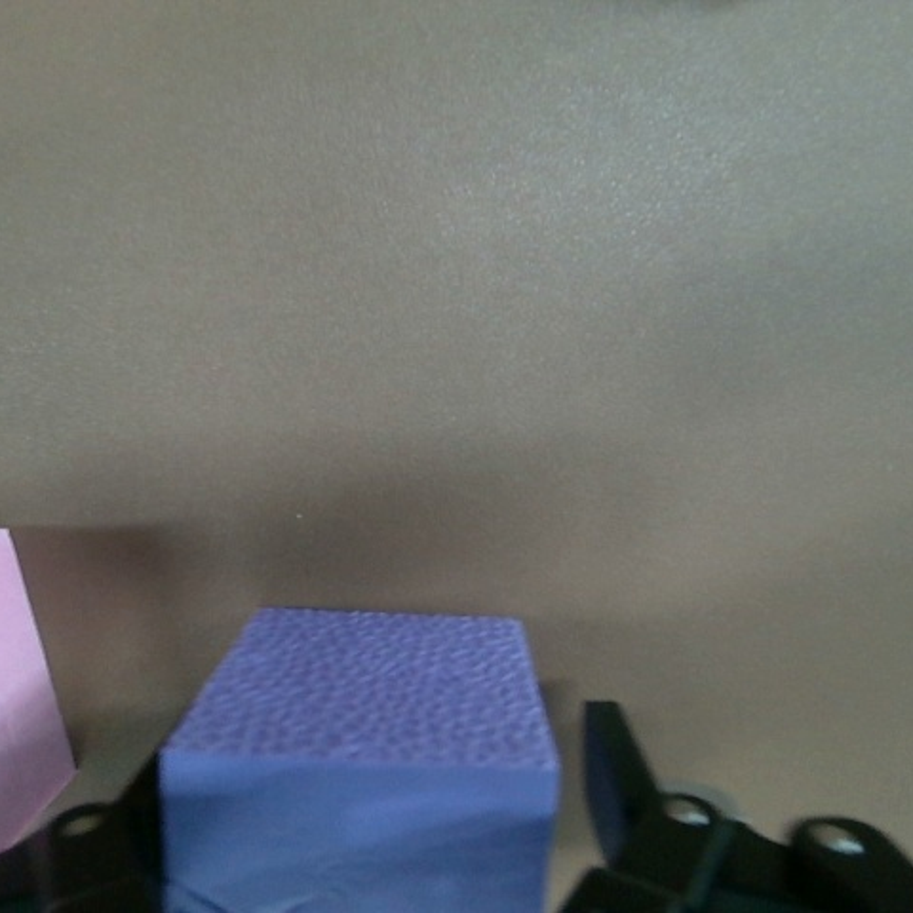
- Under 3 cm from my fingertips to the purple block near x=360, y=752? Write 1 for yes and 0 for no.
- 0
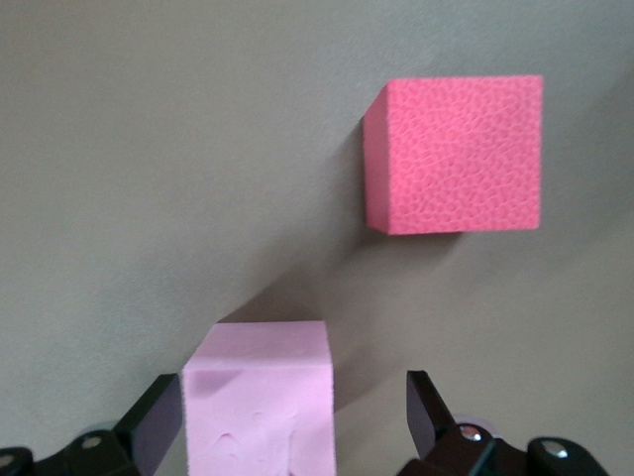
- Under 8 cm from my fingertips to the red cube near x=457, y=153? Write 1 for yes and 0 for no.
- 0
